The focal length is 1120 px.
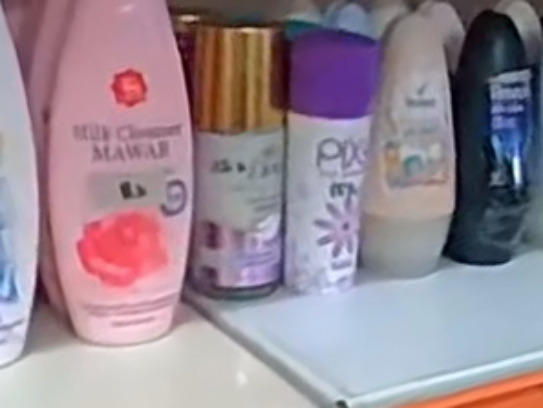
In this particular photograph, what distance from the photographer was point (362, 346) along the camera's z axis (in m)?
0.476

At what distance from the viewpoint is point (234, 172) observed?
17.52 inches

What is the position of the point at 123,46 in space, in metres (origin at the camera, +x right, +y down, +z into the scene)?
(-0.051, -0.054, 0.390)

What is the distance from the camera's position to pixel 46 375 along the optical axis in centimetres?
42.8

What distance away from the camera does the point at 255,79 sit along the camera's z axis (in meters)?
0.444

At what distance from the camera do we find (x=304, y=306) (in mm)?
465

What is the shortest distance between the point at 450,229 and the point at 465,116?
51 mm

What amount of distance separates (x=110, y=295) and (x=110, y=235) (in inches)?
0.93

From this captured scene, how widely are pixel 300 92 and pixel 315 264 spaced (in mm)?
71

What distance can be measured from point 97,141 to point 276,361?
10.0 centimetres

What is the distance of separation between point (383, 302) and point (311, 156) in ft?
0.260

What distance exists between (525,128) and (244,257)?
0.477 feet

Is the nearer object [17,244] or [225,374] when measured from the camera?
[17,244]

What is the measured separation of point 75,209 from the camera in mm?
402

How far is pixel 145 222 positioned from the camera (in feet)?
1.332

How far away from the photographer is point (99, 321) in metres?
0.414

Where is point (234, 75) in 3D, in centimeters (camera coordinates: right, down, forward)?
(-1.4, -5.0, 44.2)

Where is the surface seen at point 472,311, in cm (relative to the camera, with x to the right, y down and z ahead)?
(9.2, 4.9, 50.7)

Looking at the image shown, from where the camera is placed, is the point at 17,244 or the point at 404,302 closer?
the point at 17,244

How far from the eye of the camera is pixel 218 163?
1.448ft
